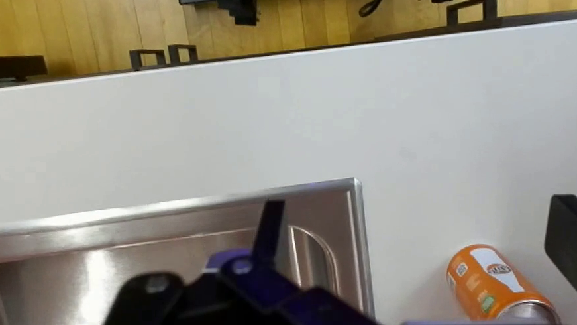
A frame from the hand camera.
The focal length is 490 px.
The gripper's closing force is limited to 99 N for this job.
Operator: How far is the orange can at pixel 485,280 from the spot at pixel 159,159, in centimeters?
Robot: approx 27.6 centimeters
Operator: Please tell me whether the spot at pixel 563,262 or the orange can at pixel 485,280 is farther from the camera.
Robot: Probably the orange can at pixel 485,280.
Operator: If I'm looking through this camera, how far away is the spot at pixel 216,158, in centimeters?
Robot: I'd say 40.1 centimeters.
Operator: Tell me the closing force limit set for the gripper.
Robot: The gripper's closing force limit is 99 N.
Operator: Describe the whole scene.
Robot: A white countertop with a stainless steel sink fills most of the view, and an orange can lies on its side on the counter at the lower right. Dark gripper parts show at the bottom and right edges. A wooden floor is visible beyond the counter at the top.
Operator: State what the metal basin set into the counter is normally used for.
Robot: A sink is normally used for washing things such as dishes and hands.
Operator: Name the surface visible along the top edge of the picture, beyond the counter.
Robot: A wooden floor
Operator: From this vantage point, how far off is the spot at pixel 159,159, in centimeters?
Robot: Approximately 40.3 centimeters.
